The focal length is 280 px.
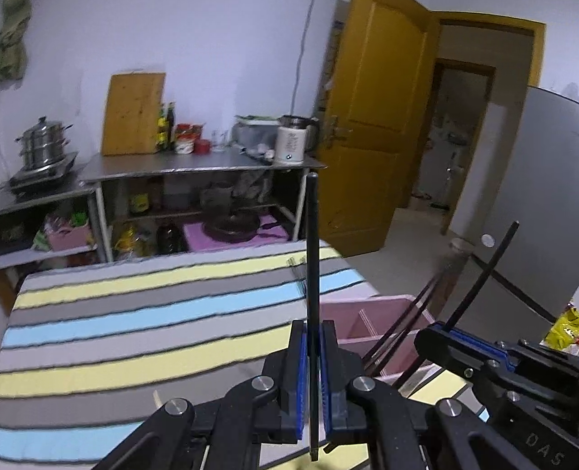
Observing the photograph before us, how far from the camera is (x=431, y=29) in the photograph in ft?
4.425

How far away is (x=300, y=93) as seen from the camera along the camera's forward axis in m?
1.633

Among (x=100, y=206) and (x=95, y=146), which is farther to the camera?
(x=95, y=146)

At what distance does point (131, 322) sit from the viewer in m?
0.393

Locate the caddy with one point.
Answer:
(382, 324)

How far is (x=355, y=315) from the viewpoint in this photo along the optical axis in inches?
12.86

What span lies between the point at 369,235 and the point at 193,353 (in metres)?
1.857

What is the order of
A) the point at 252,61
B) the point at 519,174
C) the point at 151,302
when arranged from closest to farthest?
the point at 151,302 < the point at 519,174 < the point at 252,61

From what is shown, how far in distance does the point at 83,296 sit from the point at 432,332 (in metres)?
0.555

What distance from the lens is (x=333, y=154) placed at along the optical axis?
1.535 meters

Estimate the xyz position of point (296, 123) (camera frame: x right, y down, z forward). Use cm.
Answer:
(2.6, -53.7, 126.7)

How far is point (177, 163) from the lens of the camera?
1.168 metres

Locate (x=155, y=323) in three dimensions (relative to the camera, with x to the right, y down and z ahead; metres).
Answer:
(-0.222, 0.139, 0.405)

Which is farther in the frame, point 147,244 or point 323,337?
point 147,244

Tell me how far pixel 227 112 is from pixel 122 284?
1.294 metres

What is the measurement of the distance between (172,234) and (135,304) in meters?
1.174

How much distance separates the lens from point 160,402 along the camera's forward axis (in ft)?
0.937

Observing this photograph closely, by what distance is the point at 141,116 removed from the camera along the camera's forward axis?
120.9 centimetres
